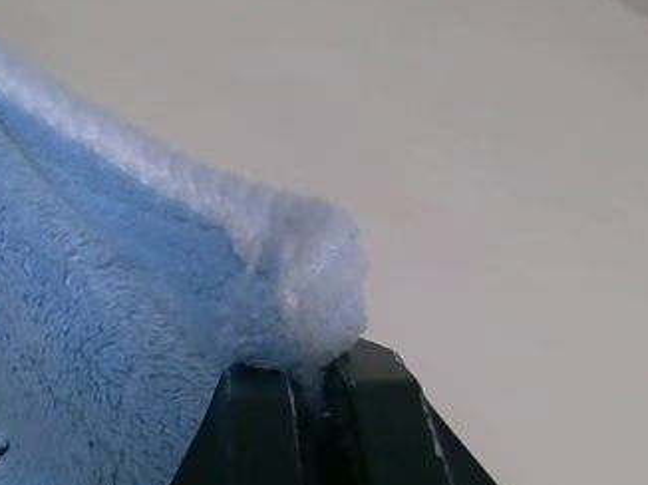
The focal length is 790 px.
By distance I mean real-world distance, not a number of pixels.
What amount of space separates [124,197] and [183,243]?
0.014 m

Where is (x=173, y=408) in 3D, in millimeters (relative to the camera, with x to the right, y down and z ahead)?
(-19, 21, 98)

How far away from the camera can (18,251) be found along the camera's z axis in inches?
4.41

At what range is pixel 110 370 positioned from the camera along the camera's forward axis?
10.2 cm

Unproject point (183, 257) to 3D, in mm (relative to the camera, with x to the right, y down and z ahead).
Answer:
(-19, 2, 107)

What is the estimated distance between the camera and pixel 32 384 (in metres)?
0.105

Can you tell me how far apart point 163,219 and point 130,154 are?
1.3 centimetres

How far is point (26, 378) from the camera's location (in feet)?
0.347

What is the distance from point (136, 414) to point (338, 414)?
36 mm

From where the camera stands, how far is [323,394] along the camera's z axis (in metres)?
0.081

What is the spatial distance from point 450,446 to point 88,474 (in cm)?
5.0

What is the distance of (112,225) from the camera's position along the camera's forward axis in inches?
4.44

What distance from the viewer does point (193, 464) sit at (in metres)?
0.070

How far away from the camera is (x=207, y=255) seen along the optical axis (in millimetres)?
105

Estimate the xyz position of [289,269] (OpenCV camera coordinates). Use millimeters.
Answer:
(-4, 3, 88)

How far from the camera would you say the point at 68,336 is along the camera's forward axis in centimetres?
10.5
